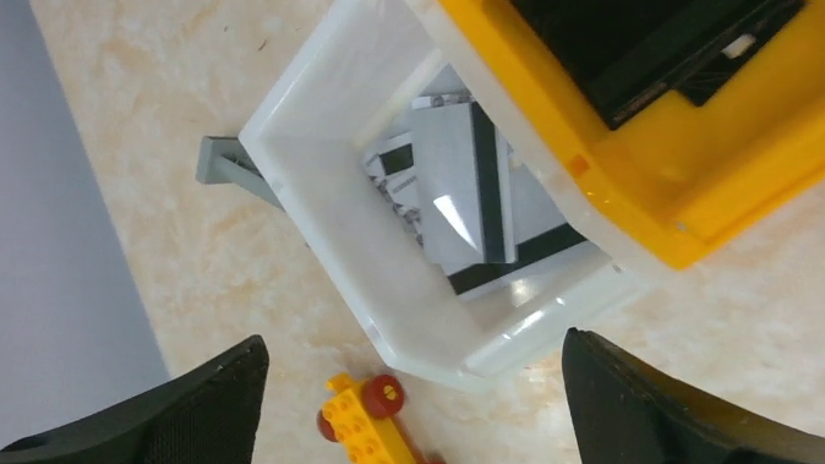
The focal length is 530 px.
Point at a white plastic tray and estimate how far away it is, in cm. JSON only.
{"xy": [386, 38], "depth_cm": 25.0}
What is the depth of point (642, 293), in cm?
23.4
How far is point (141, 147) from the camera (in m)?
0.439
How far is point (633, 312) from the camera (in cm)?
26.7
